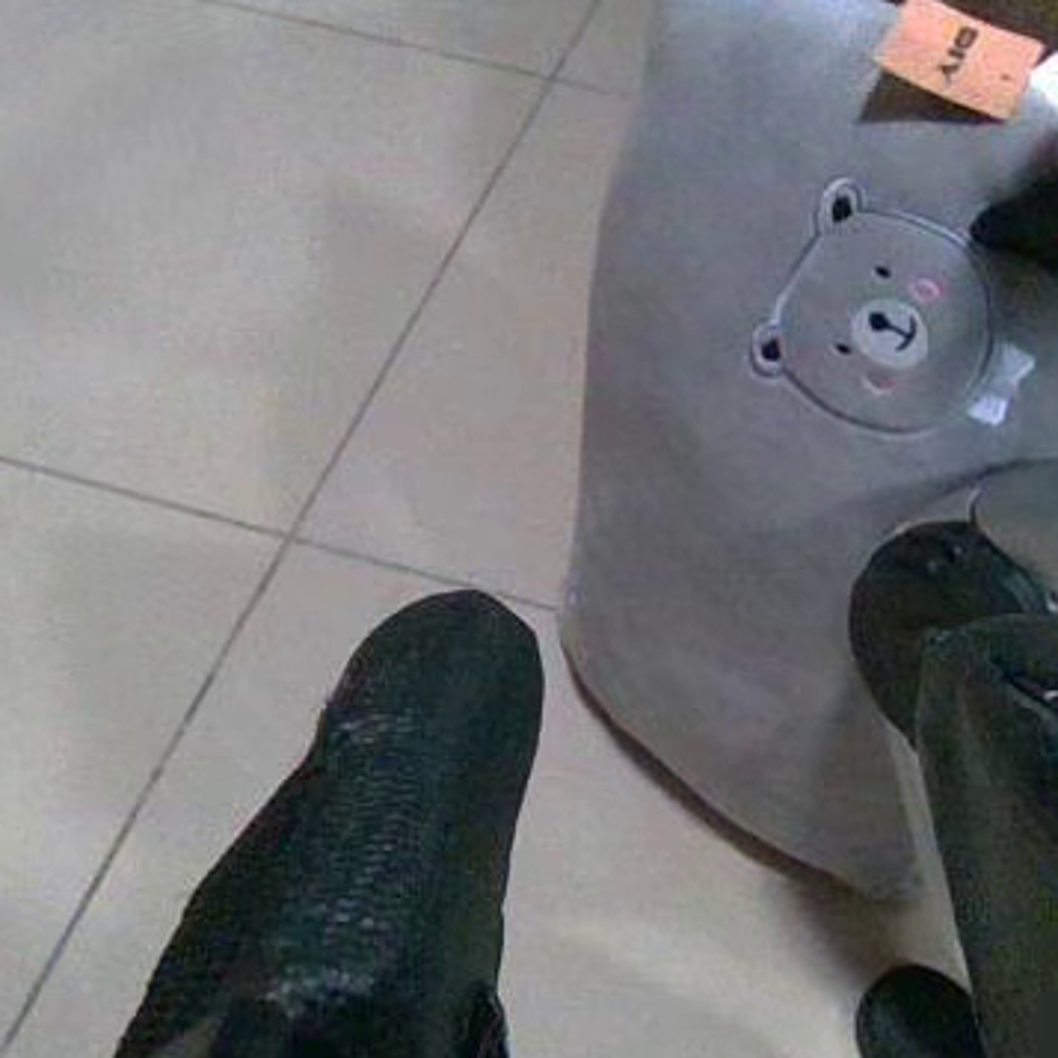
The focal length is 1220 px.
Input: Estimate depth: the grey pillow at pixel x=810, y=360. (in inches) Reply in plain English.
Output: The estimated depth of the grey pillow at pixel x=810, y=360 from the camera is 16.8 inches.
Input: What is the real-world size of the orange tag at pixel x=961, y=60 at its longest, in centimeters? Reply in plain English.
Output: The length of the orange tag at pixel x=961, y=60 is about 5.0 centimeters.
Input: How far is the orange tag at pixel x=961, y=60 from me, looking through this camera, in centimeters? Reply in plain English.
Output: In camera coordinates, the orange tag at pixel x=961, y=60 has a depth of 39.5 centimeters.
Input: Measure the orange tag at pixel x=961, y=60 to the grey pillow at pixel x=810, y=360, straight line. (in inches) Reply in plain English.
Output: The distance from the orange tag at pixel x=961, y=60 to the grey pillow at pixel x=810, y=360 is 4.2 inches.
